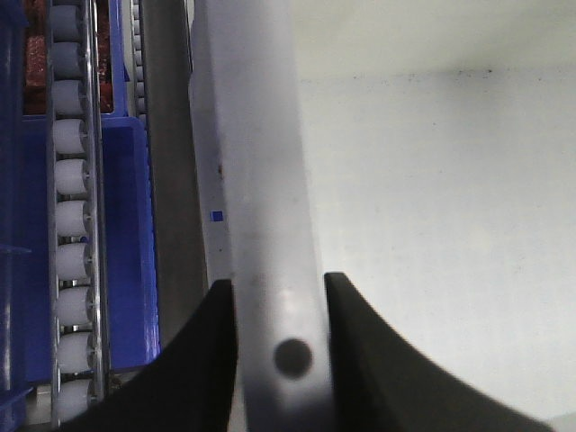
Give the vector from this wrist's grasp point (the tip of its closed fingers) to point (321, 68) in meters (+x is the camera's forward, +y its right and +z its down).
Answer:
(0.154, 0.028, -0.111)

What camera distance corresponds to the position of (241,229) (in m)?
0.08

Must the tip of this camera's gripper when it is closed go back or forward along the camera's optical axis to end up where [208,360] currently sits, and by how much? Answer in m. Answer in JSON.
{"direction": "back", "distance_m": 0.039}

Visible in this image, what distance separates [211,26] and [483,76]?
0.938ft

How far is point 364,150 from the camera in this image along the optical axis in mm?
297

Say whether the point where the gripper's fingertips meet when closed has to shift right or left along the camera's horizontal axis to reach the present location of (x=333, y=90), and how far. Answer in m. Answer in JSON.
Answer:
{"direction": "right", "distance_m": 0.037}

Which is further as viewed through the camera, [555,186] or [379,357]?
[555,186]

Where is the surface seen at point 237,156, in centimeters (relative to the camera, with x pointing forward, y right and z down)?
(8.6, -0.8, -0.8)

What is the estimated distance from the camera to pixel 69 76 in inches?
14.21

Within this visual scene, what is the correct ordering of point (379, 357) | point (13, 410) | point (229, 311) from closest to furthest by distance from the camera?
point (379, 357) → point (229, 311) → point (13, 410)

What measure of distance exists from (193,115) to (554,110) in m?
0.26

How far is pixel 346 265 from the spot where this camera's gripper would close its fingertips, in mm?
170

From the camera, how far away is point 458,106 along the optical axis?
314 millimetres

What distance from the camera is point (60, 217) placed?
1.093ft

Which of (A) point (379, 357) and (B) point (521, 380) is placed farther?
(B) point (521, 380)

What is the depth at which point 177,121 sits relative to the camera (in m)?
0.35

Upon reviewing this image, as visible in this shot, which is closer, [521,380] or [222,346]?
[222,346]

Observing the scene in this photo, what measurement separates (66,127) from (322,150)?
20.3 centimetres

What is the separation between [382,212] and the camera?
294 millimetres

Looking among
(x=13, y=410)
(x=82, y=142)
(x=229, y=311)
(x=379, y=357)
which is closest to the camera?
(x=379, y=357)

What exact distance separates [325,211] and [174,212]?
0.11 m

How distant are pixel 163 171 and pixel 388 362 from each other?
0.28m

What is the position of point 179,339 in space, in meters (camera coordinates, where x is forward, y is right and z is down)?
(0.089, -0.019, 0.028)

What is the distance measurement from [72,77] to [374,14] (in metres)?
0.26

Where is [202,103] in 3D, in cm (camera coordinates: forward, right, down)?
(28.0, -4.6, -6.1)

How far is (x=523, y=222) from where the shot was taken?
0.31 m

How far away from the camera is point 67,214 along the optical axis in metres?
0.33
